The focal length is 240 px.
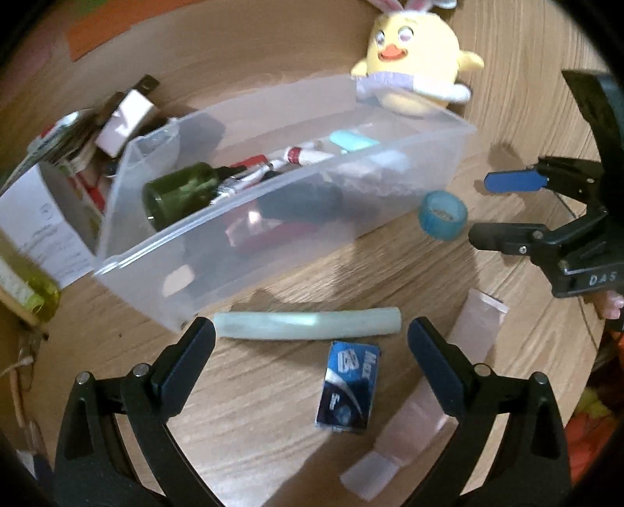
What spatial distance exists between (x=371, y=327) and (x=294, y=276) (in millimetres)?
63

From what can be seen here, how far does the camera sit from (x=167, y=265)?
98 mm

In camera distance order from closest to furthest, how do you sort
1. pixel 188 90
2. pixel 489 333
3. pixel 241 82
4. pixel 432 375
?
pixel 432 375, pixel 489 333, pixel 188 90, pixel 241 82

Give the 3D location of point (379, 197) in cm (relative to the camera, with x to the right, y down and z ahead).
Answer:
(4.4, -3.6, 14.8)

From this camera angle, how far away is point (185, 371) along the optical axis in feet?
0.231

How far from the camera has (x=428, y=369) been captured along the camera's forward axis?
0.078 metres

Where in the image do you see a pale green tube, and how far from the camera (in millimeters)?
(308,324), 126 millimeters

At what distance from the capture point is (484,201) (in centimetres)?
19.0

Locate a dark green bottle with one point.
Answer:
(178, 193)

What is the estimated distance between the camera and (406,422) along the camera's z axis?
0.291ft

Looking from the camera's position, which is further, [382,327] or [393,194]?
[393,194]

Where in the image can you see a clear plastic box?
(273,218)

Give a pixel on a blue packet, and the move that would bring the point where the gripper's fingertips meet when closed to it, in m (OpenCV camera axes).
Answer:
[348, 386], offset (0.019, 0.034, -0.021)

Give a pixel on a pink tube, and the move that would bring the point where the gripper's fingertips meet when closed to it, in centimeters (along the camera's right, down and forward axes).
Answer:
[480, 324], offset (11.0, 1.1, -0.8)

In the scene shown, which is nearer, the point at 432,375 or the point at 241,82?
the point at 432,375

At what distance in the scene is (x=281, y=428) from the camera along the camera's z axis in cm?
10.4

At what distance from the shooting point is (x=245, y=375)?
12.2 centimetres

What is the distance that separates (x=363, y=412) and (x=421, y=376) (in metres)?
0.040

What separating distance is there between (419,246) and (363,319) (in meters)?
0.078

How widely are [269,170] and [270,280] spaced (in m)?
0.092

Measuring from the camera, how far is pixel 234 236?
110mm

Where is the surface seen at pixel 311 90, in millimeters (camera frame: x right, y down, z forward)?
(-1, -174, 214)
